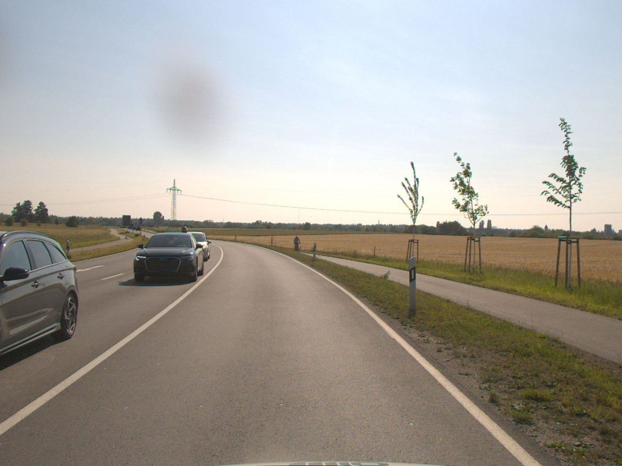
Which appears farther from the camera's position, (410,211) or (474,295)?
(410,211)

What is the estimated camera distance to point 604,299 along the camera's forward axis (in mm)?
17174

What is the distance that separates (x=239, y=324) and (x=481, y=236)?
23.6 meters

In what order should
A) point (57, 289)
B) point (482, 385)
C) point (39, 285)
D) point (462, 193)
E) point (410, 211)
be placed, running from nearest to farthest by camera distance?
point (482, 385) < point (39, 285) < point (57, 289) < point (462, 193) < point (410, 211)

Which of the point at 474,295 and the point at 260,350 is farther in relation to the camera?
the point at 474,295

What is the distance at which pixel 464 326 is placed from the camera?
1014cm

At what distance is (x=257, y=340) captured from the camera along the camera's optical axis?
28.6ft

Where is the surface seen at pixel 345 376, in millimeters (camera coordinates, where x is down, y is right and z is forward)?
(1471, 366, 6730)

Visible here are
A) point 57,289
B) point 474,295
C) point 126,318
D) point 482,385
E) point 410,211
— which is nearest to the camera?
point 482,385

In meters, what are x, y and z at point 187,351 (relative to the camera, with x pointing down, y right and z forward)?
(1.43, -1.57, 7.96)

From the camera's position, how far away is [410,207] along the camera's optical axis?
41377 mm

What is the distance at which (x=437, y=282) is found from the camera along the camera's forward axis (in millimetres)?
23337

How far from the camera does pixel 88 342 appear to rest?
8509 millimetres

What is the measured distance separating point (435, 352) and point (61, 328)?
5.17 metres

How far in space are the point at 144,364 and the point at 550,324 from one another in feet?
27.0

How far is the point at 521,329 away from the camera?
34.7ft

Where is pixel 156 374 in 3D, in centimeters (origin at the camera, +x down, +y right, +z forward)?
(144, -164, 668)

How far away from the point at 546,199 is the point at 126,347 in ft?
59.8

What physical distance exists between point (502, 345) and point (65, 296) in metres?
6.05

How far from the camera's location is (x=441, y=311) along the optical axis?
40.1 feet

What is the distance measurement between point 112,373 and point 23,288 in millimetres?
1450

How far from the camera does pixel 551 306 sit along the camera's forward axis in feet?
51.9

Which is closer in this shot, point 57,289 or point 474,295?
point 57,289
